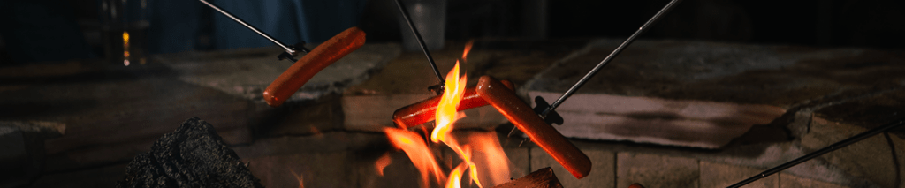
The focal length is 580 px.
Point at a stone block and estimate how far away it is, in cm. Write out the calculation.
Location: (658, 118)
Edges: (536, 104), (780, 115)
Apparent size = √((780 - 536)² + (115 - 104)²) = 244 px
Physical size ≈ 35.0 cm
Depth = focal length × physical size / apparent size = 580 × 35.0 / 244 = 83.2 cm
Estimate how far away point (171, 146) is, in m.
0.665
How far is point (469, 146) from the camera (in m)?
0.888
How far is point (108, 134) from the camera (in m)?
0.795
